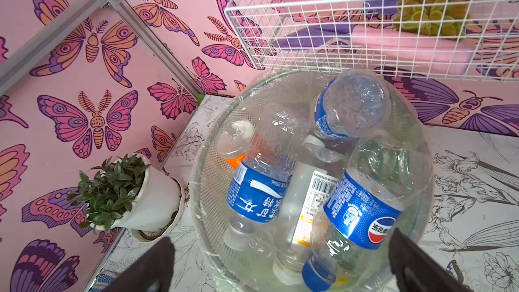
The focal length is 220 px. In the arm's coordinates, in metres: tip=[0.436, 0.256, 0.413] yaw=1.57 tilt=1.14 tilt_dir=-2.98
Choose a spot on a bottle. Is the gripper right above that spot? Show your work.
Bottle: at (257, 188)
Spot straight below the gripper: (332, 278)
Gap right in the picture ≈ -0.065 m
Gap up in the picture ≈ 0.075 m
Picture right, in the arm's axes = (cos(yaw), sin(yaw)) = (cos(1.57), sin(1.57)) = (0.001, 1.000)
Picture up, in the arm's axes = (-sin(yaw), cos(yaw)) = (-1.000, 0.001)
Move = gap right × picture right + gap up × picture up = -0.065 × (0.001, 1.000) + 0.075 × (-1.000, 0.001) = (-0.075, -0.065) m
Goal = tip + move = (0.436, 0.256) + (-0.075, -0.065) = (0.361, 0.191) m
Length of the move = √((-0.075)² + (-0.065)²) = 0.099 m
Lined up (within 0.02 m)? 0.099 ≥ 0.02, so no
